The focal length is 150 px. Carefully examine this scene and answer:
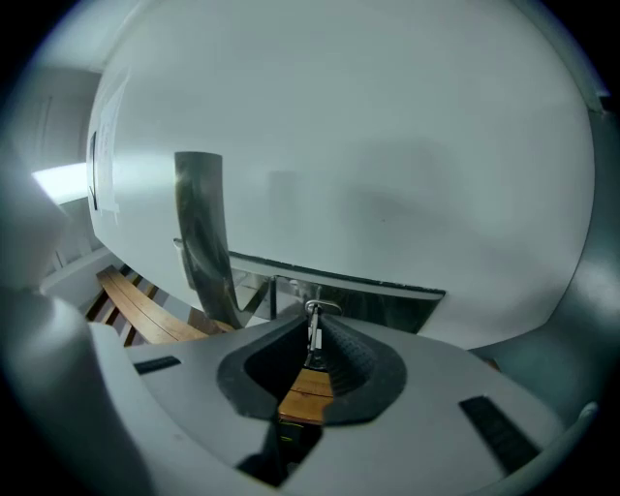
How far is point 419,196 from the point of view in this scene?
0.096m

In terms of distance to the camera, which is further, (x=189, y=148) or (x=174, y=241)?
(x=174, y=241)

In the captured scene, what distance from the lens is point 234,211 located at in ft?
0.408

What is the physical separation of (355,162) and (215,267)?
0.132m

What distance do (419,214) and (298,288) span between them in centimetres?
12.5

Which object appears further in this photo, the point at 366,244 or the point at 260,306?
the point at 260,306

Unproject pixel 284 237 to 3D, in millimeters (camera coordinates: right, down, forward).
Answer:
(-24, -8, 126)

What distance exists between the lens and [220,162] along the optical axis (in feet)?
0.286

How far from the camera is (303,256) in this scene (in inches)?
5.10

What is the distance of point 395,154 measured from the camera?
89mm

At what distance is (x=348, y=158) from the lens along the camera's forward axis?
0.096 m

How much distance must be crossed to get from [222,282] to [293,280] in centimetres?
6.1

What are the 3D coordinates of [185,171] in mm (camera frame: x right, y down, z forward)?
(-76, -45, 66)

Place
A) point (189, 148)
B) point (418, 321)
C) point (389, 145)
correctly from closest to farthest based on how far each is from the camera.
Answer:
point (389, 145), point (189, 148), point (418, 321)

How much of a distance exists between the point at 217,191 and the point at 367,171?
11.1 centimetres

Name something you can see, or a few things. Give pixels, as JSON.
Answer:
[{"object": "key", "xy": [312, 326]}]

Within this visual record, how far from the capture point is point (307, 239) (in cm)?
12.3

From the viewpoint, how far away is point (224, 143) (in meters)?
0.103
